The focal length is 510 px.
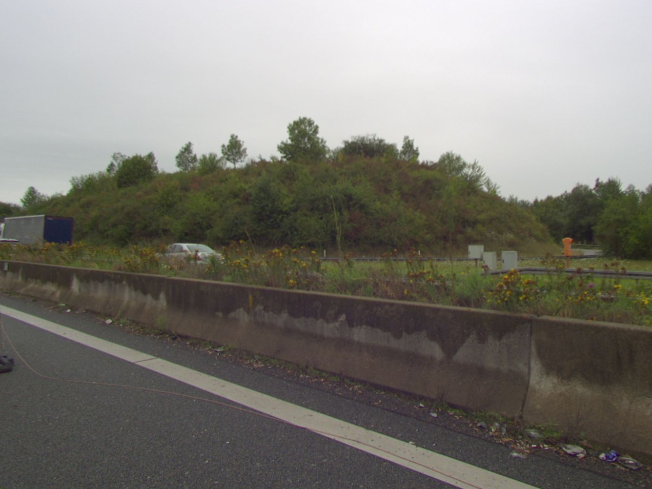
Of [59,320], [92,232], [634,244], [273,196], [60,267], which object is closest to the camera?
[59,320]

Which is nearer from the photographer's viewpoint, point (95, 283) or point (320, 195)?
point (95, 283)

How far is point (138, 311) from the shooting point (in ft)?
28.2

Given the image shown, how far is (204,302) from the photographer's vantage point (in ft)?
23.9

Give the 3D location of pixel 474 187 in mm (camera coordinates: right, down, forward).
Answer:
(21560, -8061, 73120)

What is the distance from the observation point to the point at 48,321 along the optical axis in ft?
31.0

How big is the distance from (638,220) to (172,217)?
51.9 m

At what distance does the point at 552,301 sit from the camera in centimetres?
469

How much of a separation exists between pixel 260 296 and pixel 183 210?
61743 mm

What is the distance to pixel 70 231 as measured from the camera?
4892cm

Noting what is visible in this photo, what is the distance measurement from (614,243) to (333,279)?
44.9m

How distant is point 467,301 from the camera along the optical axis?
5765 mm

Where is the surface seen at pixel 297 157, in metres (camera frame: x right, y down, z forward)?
(-4.27, -12.47, 74.64)

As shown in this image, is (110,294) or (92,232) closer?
(110,294)

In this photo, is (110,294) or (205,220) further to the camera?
(205,220)

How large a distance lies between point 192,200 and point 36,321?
5315 cm

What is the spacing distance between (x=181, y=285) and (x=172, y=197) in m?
64.2

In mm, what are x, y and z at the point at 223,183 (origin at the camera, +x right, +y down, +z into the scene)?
(-14374, -8358, 71925)

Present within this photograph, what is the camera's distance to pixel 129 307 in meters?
9.01

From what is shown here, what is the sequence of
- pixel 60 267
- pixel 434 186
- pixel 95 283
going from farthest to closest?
pixel 434 186 → pixel 60 267 → pixel 95 283

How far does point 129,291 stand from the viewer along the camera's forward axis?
9.08 m

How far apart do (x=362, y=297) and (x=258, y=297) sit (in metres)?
1.31

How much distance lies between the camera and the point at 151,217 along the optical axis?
67.0 m
